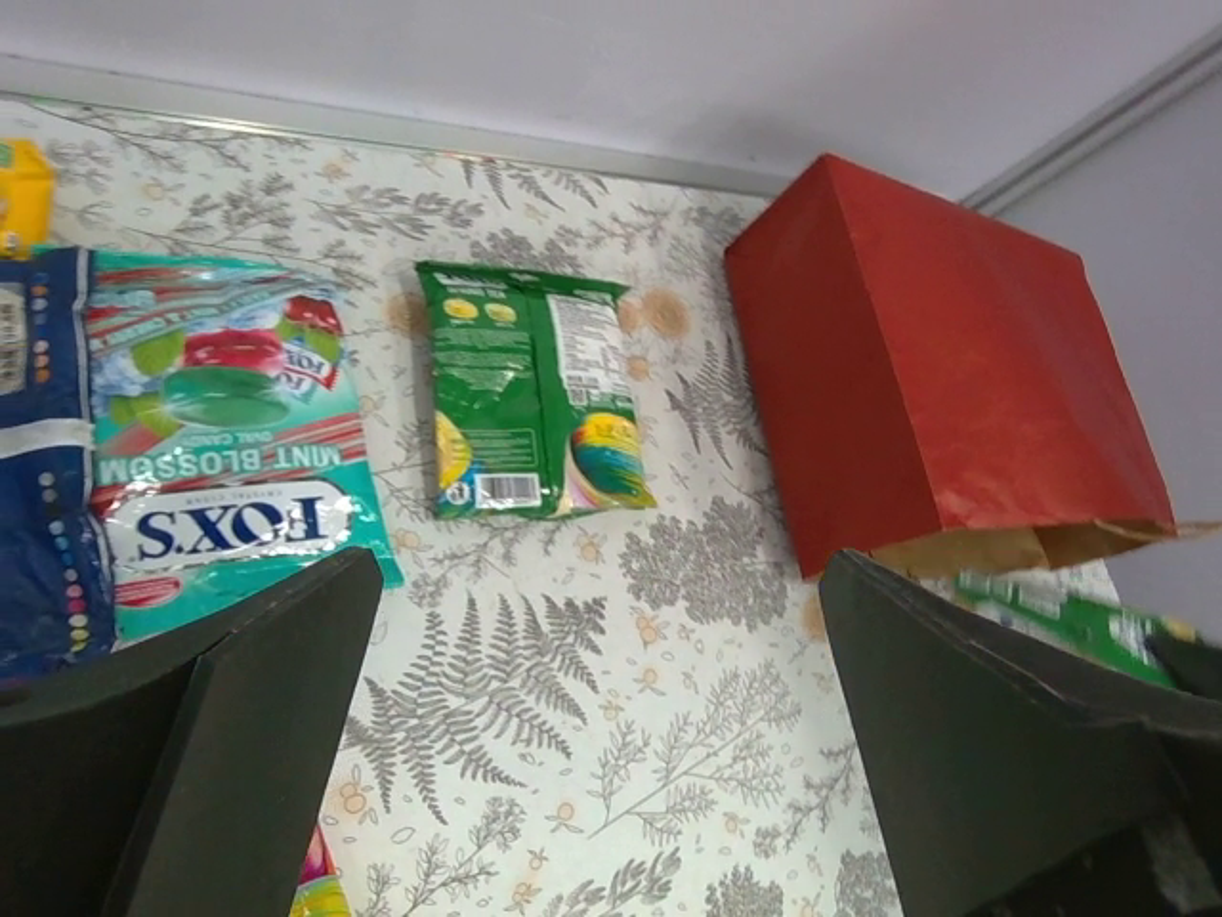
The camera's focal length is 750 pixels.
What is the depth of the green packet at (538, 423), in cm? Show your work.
True span ≈ 14.8 cm
Edge pixels: (525, 272), (547, 516)
Span in the image = sqrt((547 - 525)^2 + (516 - 272)^2) = 245 px
Depth = focal length * true span / span in the image = 750 * 14.8 / 245 = 45.3 cm
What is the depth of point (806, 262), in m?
0.502
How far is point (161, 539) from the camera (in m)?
0.309
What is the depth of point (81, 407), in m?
0.296
